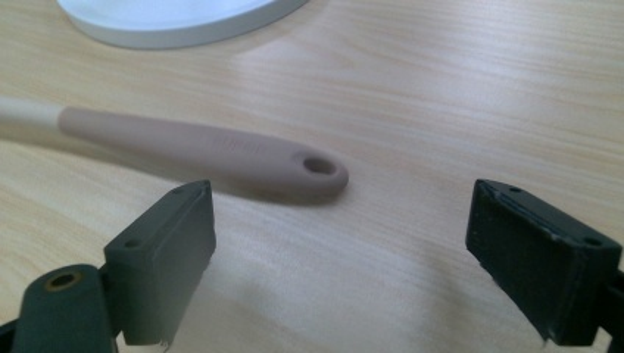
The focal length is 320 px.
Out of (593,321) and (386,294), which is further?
(386,294)

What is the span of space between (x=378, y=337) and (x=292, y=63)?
14.2 centimetres

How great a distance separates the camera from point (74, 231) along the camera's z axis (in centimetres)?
13.1

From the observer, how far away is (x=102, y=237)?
0.128 metres

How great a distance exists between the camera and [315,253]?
0.391ft

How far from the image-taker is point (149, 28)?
18.7cm

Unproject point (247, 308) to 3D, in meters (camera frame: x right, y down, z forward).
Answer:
(-0.022, 0.046, 0.110)

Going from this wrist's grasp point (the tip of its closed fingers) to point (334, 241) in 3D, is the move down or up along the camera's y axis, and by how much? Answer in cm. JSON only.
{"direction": "down", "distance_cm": 1.8}

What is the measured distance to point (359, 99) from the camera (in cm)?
16.1

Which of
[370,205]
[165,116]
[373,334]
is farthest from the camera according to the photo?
[165,116]

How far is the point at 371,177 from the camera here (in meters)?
0.136

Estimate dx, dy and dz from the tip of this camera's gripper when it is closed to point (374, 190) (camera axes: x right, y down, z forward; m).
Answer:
(0.017, -0.001, 0.020)

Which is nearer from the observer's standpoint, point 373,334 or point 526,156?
point 373,334

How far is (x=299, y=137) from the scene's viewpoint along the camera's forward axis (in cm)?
15.0

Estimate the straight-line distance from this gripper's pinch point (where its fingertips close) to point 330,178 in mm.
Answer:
16

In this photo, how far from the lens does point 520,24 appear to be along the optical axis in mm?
183

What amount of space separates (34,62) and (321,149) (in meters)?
0.192

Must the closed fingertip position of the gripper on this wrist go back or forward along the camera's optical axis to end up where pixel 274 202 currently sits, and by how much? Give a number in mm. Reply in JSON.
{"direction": "forward", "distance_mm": 20}

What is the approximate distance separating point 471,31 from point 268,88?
0.400 feet

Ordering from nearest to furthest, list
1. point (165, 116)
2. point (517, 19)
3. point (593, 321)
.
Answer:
point (593, 321) < point (165, 116) < point (517, 19)

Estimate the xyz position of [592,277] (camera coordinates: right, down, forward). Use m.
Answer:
(0.053, 0.019, 0.060)

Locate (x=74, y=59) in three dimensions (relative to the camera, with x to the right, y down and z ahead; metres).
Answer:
(-0.146, -0.072, 0.196)

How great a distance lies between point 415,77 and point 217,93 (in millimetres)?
105

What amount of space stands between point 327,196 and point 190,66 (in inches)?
4.57

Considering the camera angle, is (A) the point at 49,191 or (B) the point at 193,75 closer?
(A) the point at 49,191

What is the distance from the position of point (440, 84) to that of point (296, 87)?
0.074m

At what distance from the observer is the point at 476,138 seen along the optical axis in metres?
0.143
